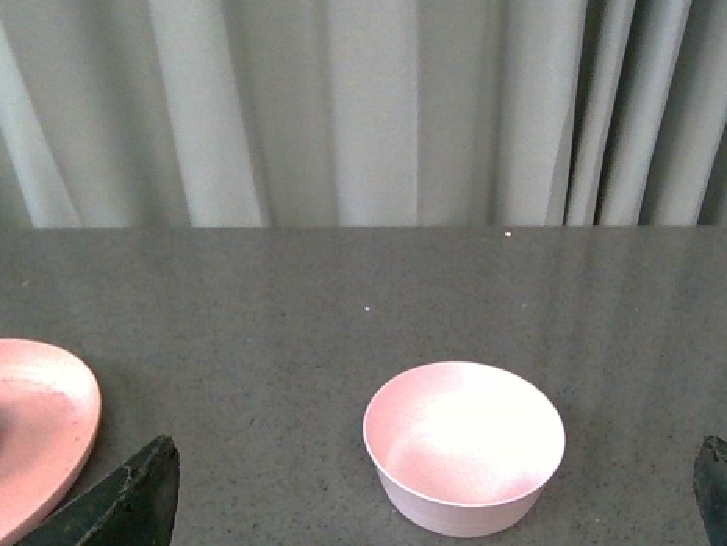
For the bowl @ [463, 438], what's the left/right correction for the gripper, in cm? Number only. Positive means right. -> 4.6
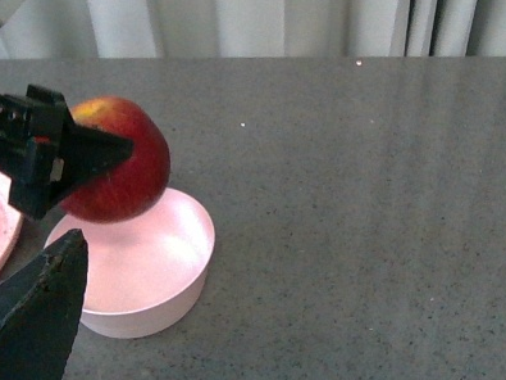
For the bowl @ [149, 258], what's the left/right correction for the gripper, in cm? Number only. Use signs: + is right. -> -9.4
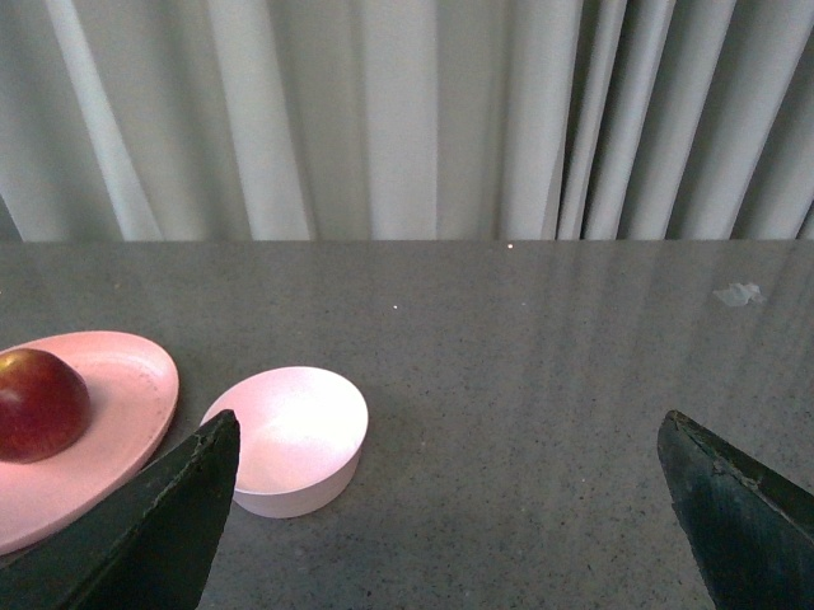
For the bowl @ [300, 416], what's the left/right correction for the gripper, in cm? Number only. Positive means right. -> -9.8
